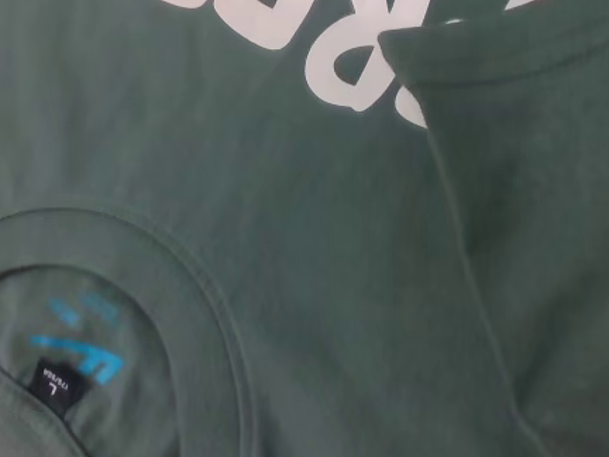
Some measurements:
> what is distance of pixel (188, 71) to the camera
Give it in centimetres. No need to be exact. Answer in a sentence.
The estimated depth of pixel (188, 71) from the camera is 30 centimetres.
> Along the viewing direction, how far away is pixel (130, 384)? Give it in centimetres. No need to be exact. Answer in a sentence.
The distance from the camera to pixel (130, 384) is 28 centimetres.
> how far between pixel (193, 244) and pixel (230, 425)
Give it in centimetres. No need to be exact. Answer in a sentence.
The Euclidean distance from pixel (193, 244) to pixel (230, 425) measures 6 centimetres.
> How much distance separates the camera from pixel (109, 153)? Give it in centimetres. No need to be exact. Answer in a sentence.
The z-distance from the camera to pixel (109, 153) is 30 centimetres.
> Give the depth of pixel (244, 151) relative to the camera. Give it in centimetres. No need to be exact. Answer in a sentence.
The estimated depth of pixel (244, 151) from the camera is 28 centimetres.
